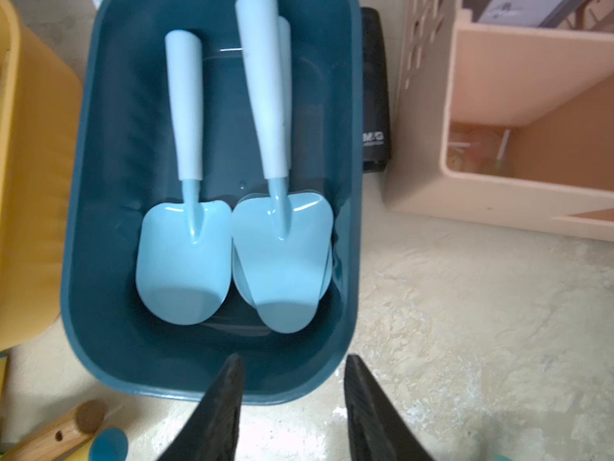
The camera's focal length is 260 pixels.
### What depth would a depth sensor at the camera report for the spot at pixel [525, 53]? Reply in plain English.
Estimated at 12.5 centimeters.

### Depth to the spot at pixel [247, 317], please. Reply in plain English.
Approximately 19.1 centimeters.

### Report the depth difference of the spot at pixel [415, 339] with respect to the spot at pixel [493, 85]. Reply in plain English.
Around 4.9 centimeters deeper.

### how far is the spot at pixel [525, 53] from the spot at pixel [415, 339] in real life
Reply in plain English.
They're about 16.9 centimeters apart.

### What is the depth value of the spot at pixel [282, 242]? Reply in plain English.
Looks like 18.2 centimeters.

